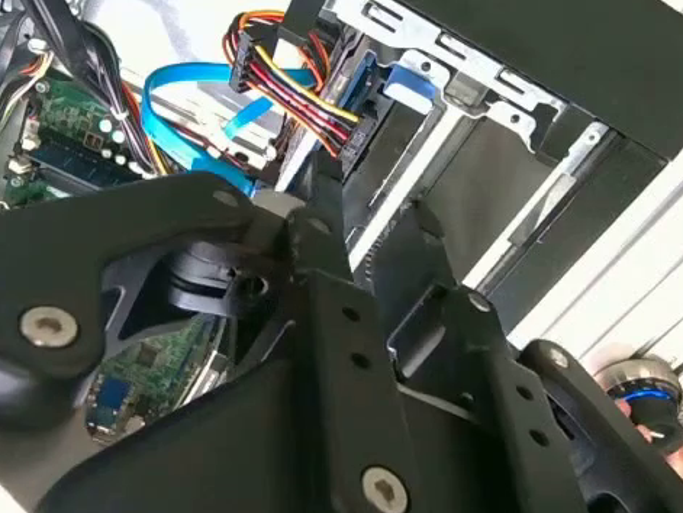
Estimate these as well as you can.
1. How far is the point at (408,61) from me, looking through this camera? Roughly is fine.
About 19 cm.
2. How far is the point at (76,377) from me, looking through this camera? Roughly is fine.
About 7 cm.
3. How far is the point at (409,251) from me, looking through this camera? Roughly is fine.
About 15 cm.
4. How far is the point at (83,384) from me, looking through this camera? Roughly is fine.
About 7 cm.
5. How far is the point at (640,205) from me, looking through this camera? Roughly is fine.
About 39 cm.
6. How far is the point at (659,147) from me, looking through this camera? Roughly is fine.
About 18 cm.
